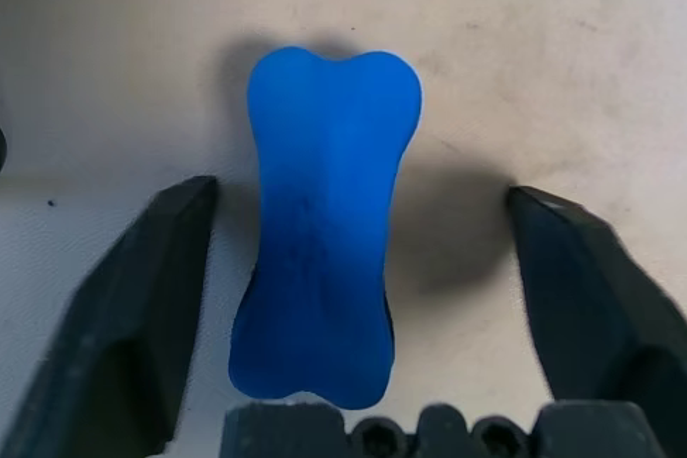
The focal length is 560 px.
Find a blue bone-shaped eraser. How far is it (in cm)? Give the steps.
Pixel: (322, 233)
Edges: (302, 390), (339, 59)
Span in the image = √((339 − 302)² + (390 − 59)²) = 333 px
Actual span ≈ 6.8 cm
Distance from the camera = focal length × actual span / span in the image = 560 × 6.8 / 333 = 11.4 cm
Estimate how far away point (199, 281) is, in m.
0.11
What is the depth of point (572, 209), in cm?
11.0
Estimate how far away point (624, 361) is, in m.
0.08
